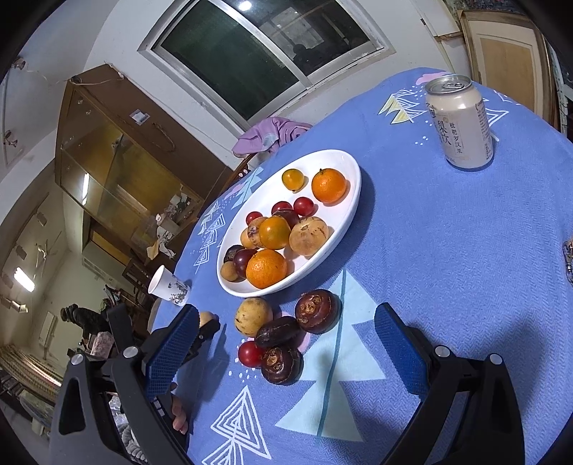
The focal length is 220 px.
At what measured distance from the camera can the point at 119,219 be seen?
5.036ft

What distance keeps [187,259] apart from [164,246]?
3.318 ft

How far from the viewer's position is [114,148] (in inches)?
39.41

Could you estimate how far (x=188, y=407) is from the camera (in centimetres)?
24.0

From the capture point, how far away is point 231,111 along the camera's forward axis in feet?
4.36

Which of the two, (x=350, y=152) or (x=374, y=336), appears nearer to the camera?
(x=374, y=336)

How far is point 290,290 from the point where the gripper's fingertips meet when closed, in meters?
0.13

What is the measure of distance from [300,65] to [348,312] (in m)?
1.44

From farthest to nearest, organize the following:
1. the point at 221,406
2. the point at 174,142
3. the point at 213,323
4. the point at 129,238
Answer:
the point at 129,238 > the point at 174,142 > the point at 213,323 > the point at 221,406

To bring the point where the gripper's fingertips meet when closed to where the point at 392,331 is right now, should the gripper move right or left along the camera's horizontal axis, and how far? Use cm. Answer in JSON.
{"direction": "right", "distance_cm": 5.0}

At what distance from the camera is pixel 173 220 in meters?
1.48

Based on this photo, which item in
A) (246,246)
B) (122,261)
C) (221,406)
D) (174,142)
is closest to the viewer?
(221,406)

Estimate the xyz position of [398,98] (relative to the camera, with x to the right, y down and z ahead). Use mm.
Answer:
(208, -275, 311)

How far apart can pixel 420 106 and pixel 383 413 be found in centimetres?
42.7

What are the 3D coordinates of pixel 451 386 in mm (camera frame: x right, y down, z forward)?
(56, 49, 47)

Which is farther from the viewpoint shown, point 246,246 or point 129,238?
point 129,238

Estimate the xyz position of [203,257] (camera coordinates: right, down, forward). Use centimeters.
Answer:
(-20.9, 3.3, 52.2)

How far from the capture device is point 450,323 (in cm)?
12.0

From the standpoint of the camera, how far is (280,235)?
246 mm

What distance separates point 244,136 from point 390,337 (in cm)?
125.2

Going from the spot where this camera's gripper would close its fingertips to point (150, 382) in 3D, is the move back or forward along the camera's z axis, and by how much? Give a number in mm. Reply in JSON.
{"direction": "back", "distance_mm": 72}

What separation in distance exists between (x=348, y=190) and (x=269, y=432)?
29.3cm

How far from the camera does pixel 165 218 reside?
134.5cm

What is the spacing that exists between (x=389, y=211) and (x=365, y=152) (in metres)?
0.14

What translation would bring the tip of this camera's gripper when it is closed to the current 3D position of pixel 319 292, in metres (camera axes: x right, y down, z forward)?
(0.028, 0.009, 0.070)

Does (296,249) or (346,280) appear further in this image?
(296,249)

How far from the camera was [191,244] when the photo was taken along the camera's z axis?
2.157 ft
